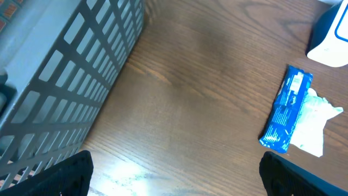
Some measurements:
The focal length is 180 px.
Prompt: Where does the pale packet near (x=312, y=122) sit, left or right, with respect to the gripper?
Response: right

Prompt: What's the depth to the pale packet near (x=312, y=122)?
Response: 37.3 cm

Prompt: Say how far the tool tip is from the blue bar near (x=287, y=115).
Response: 36.0 cm

